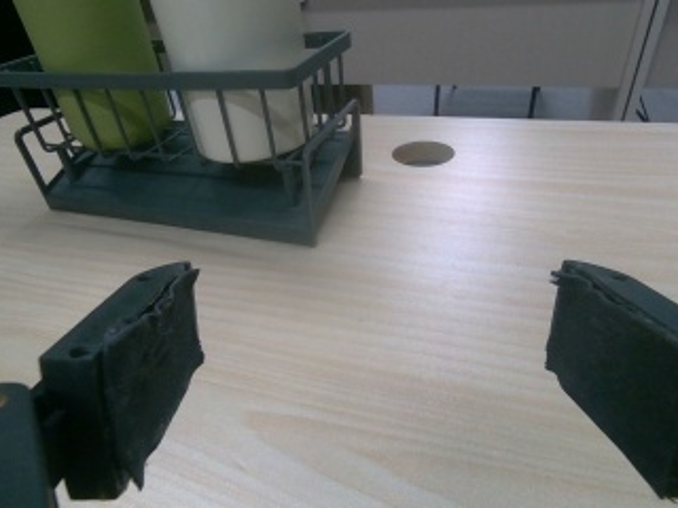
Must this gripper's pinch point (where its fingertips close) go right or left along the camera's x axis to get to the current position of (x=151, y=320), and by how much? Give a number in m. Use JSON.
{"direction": "left", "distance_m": 0.038}

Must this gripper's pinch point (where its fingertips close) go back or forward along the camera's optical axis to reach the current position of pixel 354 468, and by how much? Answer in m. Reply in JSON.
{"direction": "forward", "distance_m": 0.054}

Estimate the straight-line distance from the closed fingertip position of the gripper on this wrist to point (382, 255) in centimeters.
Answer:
16.0

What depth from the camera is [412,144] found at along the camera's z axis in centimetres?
39.7

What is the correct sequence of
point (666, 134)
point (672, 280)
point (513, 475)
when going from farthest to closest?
point (666, 134) > point (672, 280) > point (513, 475)

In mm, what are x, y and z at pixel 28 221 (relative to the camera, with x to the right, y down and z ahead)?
(-235, -25, 343)

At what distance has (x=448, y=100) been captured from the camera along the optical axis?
2.35 m

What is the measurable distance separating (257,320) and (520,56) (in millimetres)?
1474

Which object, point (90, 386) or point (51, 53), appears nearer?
point (90, 386)

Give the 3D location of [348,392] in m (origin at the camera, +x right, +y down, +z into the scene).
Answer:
(0.004, 0.058, 0.194)

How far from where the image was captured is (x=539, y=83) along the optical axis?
1455 mm

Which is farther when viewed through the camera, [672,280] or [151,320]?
[672,280]

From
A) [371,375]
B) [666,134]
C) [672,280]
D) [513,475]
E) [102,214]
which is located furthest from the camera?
[666,134]

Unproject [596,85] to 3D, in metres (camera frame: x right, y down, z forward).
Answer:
(0.787, -0.515, 1.412)

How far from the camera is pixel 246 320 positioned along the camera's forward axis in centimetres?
23.5

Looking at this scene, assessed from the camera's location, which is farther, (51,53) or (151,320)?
(51,53)

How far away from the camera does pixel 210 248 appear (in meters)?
0.29

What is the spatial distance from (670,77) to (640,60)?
10.2 cm

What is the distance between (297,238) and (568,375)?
20.3 centimetres

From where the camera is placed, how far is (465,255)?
0.867 feet

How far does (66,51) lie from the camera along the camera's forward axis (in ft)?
0.89

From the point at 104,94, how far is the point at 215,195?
0.309 feet

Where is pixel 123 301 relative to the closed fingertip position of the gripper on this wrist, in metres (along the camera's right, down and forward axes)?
(-0.044, 0.002, -0.034)

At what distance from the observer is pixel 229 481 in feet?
0.55

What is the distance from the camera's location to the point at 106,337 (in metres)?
0.07

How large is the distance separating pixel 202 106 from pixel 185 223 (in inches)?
3.39

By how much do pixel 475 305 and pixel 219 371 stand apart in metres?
0.13
